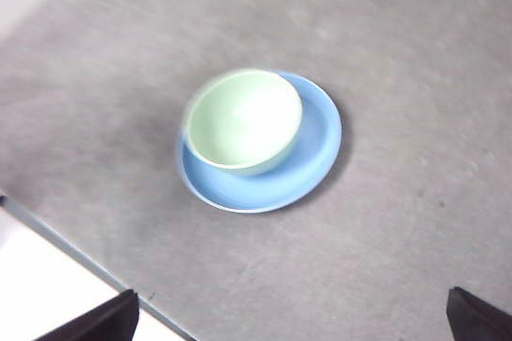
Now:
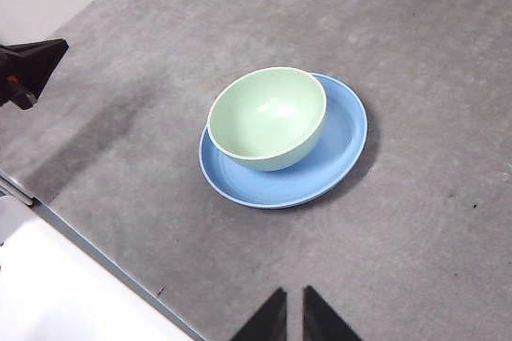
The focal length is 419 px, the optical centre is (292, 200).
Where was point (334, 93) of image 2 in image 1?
[307, 94]
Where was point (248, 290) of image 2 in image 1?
[235, 292]
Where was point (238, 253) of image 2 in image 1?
[223, 257]
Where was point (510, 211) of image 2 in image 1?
[474, 208]
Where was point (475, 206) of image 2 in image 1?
[442, 205]
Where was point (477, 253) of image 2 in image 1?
[443, 250]
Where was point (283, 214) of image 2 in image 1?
[265, 217]
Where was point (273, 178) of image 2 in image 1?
[253, 182]
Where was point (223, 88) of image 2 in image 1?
[198, 87]
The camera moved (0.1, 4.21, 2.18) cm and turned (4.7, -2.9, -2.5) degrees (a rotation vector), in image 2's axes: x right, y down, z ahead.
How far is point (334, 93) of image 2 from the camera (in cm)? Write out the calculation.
Same point in image 1: (307, 94)
Lens distortion: small
Corrected for the turn = (307, 94) rotated by (-4.7, 2.9, 2.5) degrees = (332, 131)
Shift in y = 131 − 93 = 38 px
Pixels from centre = 131 − 200 = -69 px
Depth = (focal length × move down − pixels from centre × move ahead) / shift = (419 × 4.21 − (-69) × 2.18) / 38 = (1763.99 − (-150.42)) / 38 = 1914.41 / 38 = 50.4 cm
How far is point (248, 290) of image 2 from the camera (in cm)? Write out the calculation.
Same point in image 1: (235, 292)
Lens distortion: small
Corrected for the turn = (235, 292) rotated by (-4.7, 2.9, 2.5) degrees = (251, 326)
Shift in y = 326 − 290 = 36 px
Pixels from centre = 326 − 200 = 126 px
Depth = (focal length × move down − pixels from centre × move ahead) / shift = (419 × 4.21 − 126 × 2.18) / 36 = (1763.99 − 274.68) / 36 = 1489.31 / 36 = 41.4 cm
